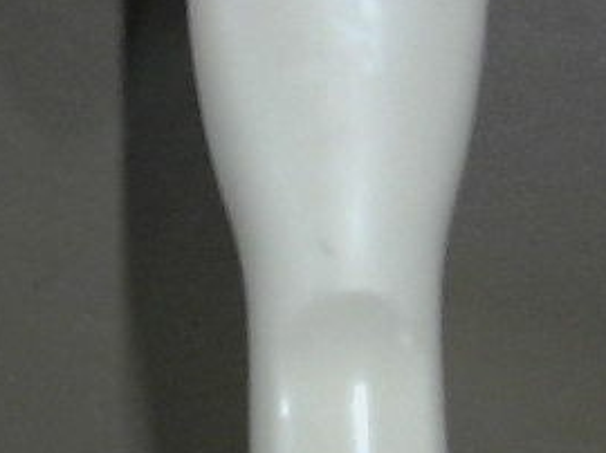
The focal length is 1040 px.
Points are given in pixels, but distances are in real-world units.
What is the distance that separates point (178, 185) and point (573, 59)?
0.262ft

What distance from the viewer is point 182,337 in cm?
21.0

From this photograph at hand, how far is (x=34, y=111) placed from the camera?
205mm

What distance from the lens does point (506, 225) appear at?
204 mm

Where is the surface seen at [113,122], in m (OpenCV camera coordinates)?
(-0.038, -0.021, 0.205)

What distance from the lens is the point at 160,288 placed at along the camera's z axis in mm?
209

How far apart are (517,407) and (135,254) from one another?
8.2cm

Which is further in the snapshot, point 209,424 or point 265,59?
point 209,424

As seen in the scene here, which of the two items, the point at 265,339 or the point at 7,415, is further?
the point at 7,415

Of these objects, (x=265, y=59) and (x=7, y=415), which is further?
(x=7, y=415)

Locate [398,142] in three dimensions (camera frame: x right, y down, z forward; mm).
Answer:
(11, -10, 125)

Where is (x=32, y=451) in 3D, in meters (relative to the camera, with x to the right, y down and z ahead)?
(-0.056, 0.047, 0.215)

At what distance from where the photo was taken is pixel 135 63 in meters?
0.203

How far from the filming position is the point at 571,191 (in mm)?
202

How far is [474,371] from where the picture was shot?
20.8cm

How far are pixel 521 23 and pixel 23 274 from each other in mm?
110

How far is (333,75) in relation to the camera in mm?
123

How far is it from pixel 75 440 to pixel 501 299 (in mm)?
91

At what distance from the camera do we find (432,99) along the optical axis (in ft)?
0.417
